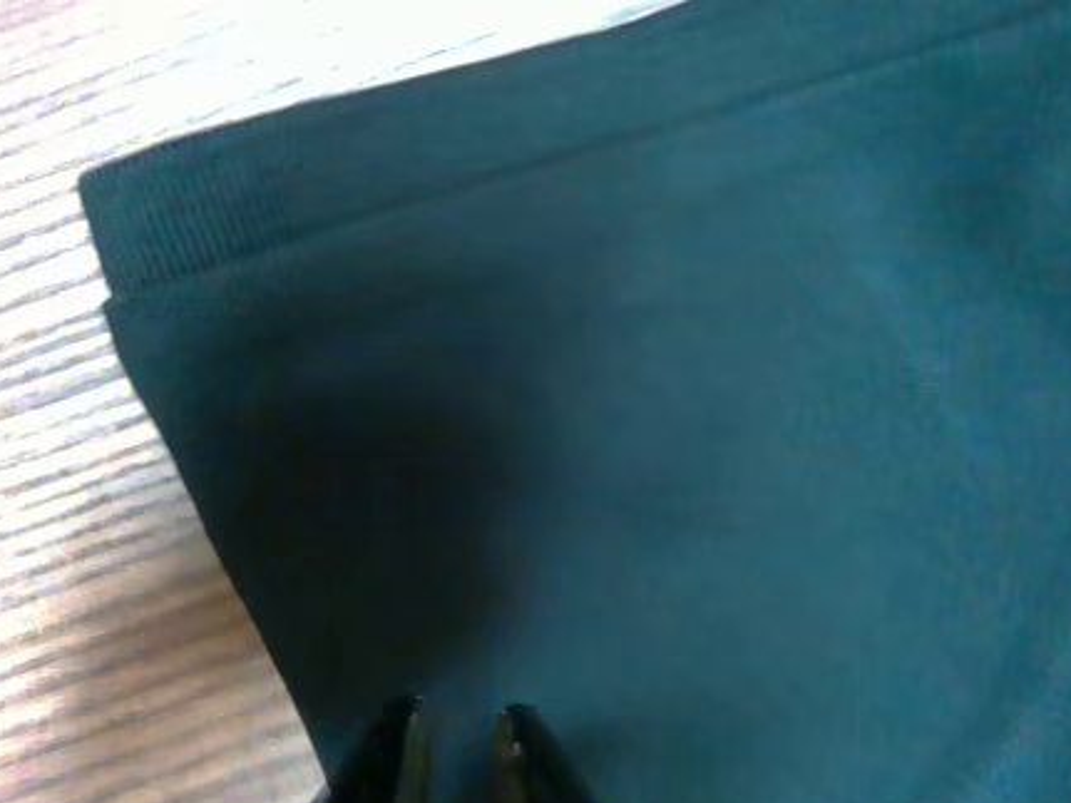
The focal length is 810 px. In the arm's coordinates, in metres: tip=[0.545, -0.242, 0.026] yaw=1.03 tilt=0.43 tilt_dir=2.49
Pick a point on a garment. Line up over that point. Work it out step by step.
Garment: pixel (687, 339)
Where the gripper would land: (452, 679)
Offset right in the image ≈ 0.032 m
Offset up in the image ≈ 0.050 m
Image right, in the arm's axes = (cos(yaw), sin(yaw)) = (cos(1.03), sin(1.03)) = (0.515, 0.857)
Image up, in the arm's axes = (-sin(yaw), cos(yaw)) = (-0.857, 0.515)
Move = offset right × image right + offset up × image up = 0.032 × (0.515, 0.857) + 0.050 × (-0.857, 0.515) = (-0.026, 0.053) m
Goal = tip + move = (0.545, -0.242) + (-0.026, 0.053) = (0.519, -0.189) m
Length of the move = √((-0.026)² + 0.053²) = 0.059 m
Lined up before moving (within 0.02 m)? 0.059 ≥ 0.02, so no
